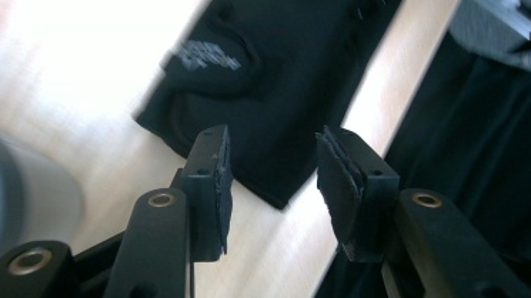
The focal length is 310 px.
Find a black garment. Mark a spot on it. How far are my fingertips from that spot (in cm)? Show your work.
Where the fingertips would meet: at (267, 143), depth ≈ 10.8 cm
Black garment: at (266, 67), depth ≈ 18.8 cm
Ahead = object depth - fingertip depth = 18.8 - 10.8 = 8.0 cm
Right of the fingertips ≈ 0.3 cm
Down from the fingertips ≈ -5.0 cm
Straight-line distance = sqrt(ahead^2 + right^2 + down^2) = sqrt(8.0^2 + 0.3^2 + (-5.0)^2) = 9.4 cm
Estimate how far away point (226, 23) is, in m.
0.189
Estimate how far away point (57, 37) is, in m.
0.186
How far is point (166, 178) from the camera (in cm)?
18.6
